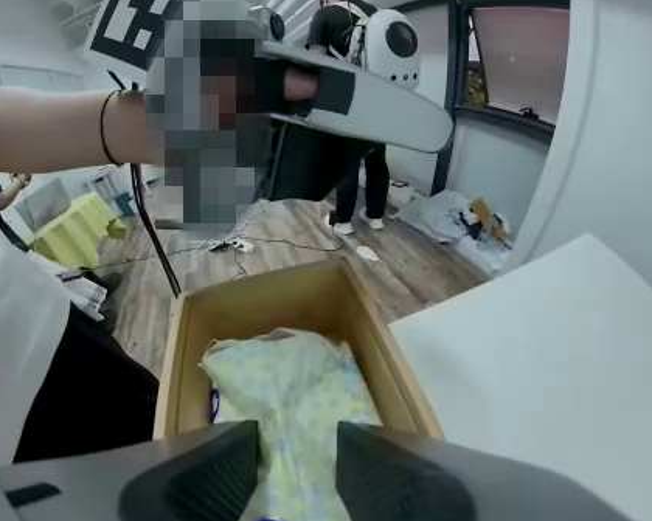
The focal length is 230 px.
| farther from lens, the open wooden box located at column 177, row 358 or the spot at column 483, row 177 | The spot at column 483, row 177. |
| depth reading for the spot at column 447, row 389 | 7.2 inches. |
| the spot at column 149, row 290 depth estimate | 57.9 inches. |
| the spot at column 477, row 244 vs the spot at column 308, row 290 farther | The spot at column 477, row 244. |
